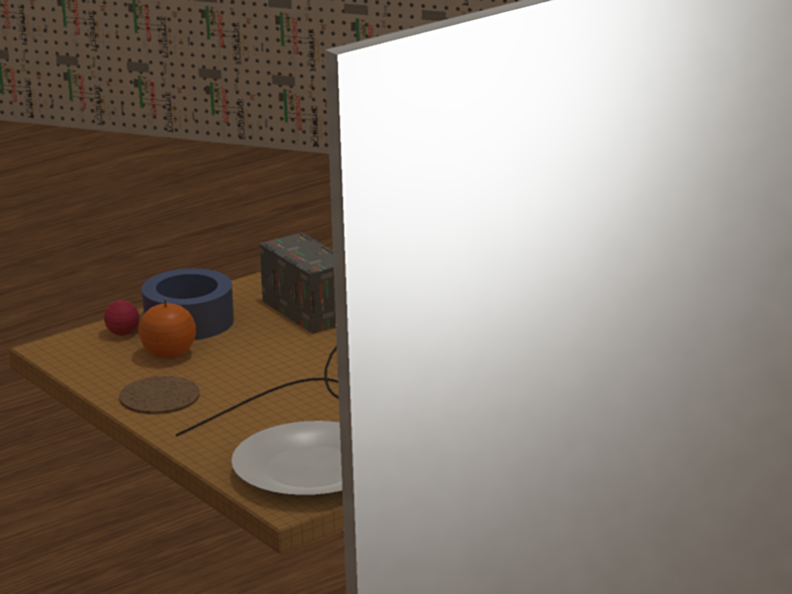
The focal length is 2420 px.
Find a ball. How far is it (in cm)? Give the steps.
Pixel: (121, 318)
Opposite edges: (104, 317), (139, 317)
Span in the image = 139 − 104 = 35 px
True span ≈ 4.2 cm
Distance from the camera = focal length × true span ÷ span in the image = 2420 × 4.2 ÷ 35 = 290.4 cm
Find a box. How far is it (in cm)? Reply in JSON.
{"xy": [299, 280], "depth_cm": 292.9}
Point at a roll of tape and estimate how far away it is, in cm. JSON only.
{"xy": [194, 297], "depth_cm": 300.5}
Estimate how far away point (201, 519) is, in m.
4.406
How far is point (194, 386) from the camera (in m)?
2.801
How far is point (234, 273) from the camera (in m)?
5.441
